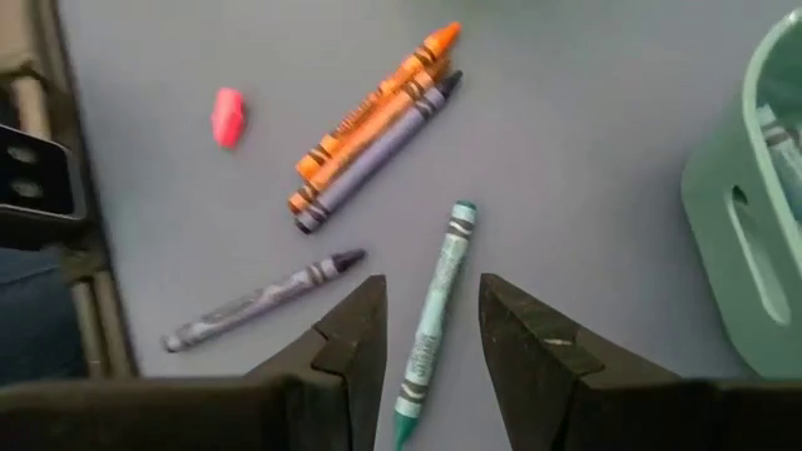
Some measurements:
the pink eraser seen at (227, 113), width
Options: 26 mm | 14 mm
14 mm
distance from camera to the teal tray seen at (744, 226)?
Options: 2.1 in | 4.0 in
4.0 in
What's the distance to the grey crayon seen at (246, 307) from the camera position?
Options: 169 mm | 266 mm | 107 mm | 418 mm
169 mm
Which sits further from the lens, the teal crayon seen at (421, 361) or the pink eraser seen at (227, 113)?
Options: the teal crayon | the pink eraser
the pink eraser
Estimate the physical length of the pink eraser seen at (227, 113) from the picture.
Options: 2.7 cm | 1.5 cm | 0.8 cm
2.7 cm
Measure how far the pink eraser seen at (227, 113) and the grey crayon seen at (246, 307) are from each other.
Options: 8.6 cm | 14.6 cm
8.6 cm
